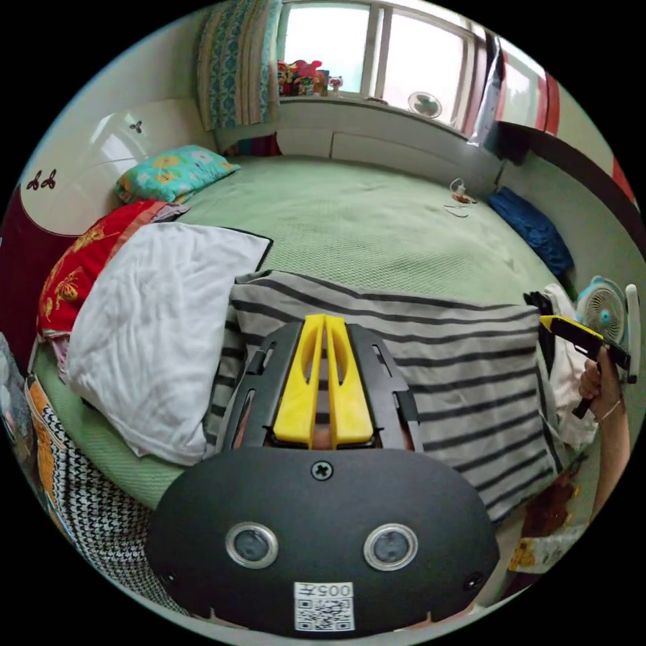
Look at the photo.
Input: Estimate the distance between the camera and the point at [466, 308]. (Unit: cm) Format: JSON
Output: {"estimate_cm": 32.8}
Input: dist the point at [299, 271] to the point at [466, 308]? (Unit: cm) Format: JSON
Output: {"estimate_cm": 35.2}
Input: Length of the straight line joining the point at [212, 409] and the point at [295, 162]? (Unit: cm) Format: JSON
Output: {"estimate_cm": 146.1}
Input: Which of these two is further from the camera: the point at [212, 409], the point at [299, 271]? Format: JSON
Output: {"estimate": "point at [299, 271]"}
